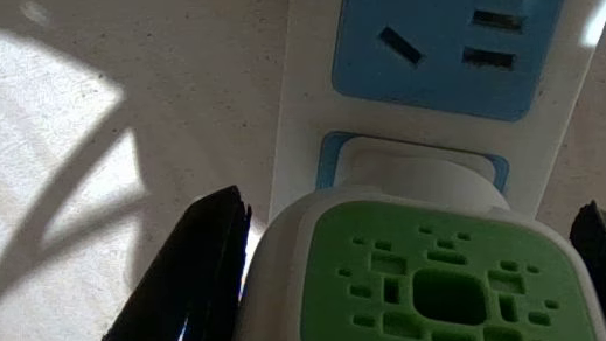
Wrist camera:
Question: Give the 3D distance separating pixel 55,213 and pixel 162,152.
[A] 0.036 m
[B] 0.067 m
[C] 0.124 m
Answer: A

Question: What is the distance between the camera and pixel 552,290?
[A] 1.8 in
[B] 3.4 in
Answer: B

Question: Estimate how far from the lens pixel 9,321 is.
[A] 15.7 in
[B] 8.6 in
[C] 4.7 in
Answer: B

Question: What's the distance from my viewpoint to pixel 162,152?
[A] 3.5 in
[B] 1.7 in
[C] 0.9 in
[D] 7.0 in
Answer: D

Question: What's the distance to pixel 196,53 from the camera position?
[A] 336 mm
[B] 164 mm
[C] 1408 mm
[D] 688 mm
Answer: B

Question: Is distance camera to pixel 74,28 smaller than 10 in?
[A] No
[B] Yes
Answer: B

